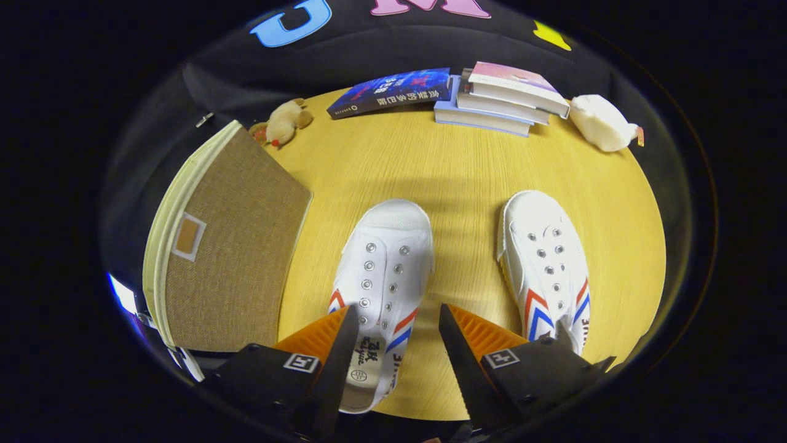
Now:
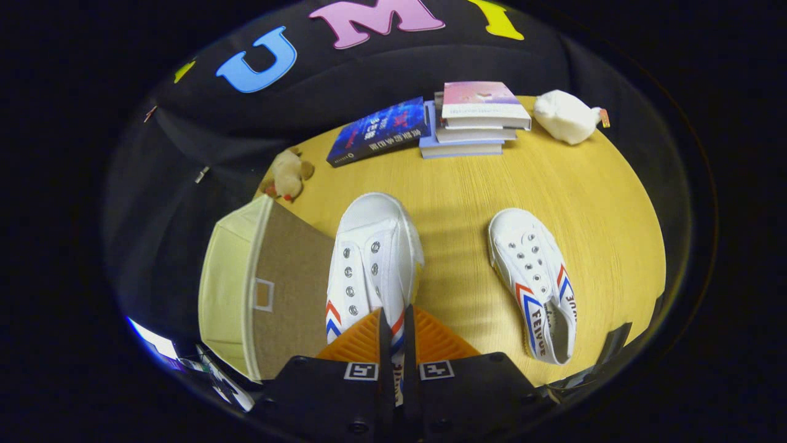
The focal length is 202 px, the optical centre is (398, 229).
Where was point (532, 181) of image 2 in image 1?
[557, 172]
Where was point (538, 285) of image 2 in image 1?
[555, 298]
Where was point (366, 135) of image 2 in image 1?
[377, 90]
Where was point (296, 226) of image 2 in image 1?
[259, 161]
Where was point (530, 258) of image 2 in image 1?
[552, 259]
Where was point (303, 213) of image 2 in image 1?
[285, 160]
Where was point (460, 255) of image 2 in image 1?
[457, 237]
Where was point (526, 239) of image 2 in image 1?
[550, 233]
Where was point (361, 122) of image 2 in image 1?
[376, 81]
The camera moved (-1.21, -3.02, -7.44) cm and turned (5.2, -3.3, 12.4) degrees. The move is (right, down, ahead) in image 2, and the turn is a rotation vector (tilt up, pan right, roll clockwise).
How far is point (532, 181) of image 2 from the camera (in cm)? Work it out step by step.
Match in image 1: (557, 172)
Lens distortion: too large to triangulate
Depth ≈ 29.0 cm
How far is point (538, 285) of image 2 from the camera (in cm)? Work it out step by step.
Match in image 1: (555, 298)
Lens distortion: too large to triangulate
Depth ≈ 18.2 cm
